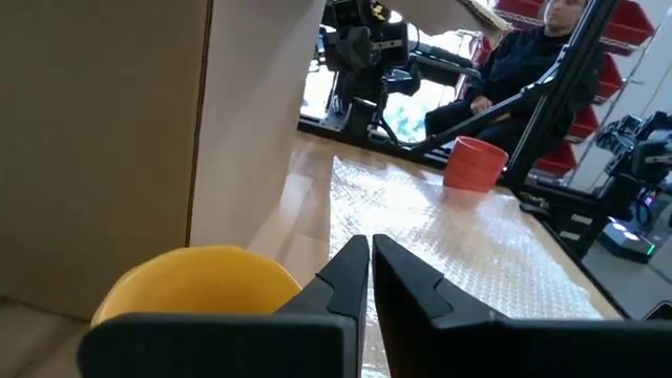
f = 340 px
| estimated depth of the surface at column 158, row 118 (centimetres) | 17 |
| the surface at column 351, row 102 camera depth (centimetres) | 72 |
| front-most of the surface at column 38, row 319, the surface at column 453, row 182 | surface at column 38, row 319 |
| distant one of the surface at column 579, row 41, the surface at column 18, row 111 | surface at column 579, row 41 |
